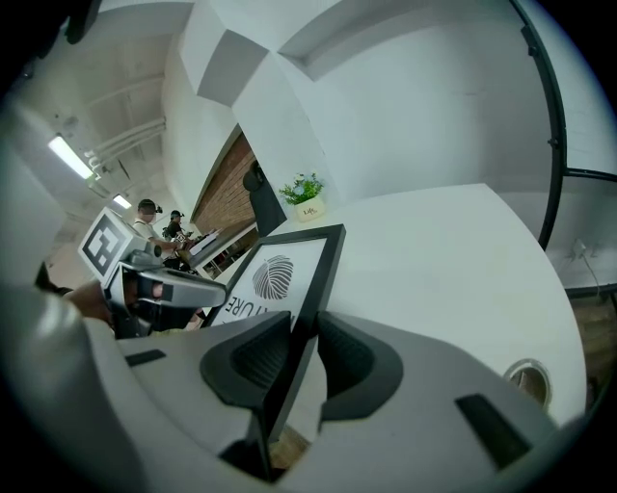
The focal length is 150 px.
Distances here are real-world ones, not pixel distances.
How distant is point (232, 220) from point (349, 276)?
2.241 m

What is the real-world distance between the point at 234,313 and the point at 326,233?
5.35 inches

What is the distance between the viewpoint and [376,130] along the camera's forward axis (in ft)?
1.584

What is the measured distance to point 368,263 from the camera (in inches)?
9.68

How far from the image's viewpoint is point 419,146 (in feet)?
1.405

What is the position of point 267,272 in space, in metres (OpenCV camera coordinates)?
(-0.047, 0.032, 0.162)

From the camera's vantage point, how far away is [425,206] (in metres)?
0.309

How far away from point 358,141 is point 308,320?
694 millimetres

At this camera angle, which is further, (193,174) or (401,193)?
(193,174)

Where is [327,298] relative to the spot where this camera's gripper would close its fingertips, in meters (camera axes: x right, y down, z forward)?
(0.023, -0.005, 0.014)

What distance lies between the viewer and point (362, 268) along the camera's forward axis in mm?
243

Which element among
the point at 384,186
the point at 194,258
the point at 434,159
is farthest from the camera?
the point at 194,258

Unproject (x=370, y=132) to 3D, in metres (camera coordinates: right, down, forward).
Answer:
(0.262, -0.468, 0.497)

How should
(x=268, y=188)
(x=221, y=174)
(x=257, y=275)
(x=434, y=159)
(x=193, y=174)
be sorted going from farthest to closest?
(x=193, y=174), (x=221, y=174), (x=268, y=188), (x=434, y=159), (x=257, y=275)

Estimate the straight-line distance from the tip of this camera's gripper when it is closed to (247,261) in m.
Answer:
0.120

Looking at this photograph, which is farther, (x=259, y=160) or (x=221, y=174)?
(x=221, y=174)

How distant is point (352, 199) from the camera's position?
588mm

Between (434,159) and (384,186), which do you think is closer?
(434,159)

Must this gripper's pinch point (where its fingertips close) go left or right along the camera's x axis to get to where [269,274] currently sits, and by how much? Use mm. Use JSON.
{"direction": "left", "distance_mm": 36}

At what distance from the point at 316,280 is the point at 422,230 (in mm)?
259

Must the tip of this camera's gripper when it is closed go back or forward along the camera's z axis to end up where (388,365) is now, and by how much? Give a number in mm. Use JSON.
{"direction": "back", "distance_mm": 61}

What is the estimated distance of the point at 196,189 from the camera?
190.5 centimetres

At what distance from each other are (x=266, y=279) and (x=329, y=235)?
0.275ft

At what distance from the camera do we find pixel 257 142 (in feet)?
2.149

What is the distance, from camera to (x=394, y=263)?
0.219 m

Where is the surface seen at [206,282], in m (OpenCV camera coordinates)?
(-0.124, 0.048, 0.154)

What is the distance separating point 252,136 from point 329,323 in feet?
2.941
